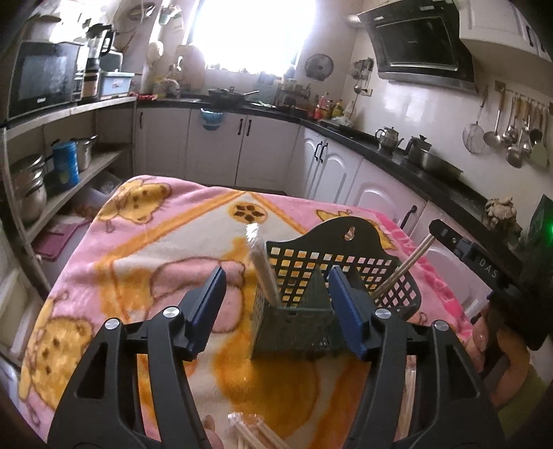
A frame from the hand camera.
Question: Find a dark perforated utensil basket. Give the pixel, then the depth in m. Answer in JSON.
Answer: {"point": [303, 311], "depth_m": 0.17}

Question: Point to the pink cartoon blanket, then give the depth in m. Answer in JSON.
Answer: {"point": [144, 241], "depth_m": 0.32}

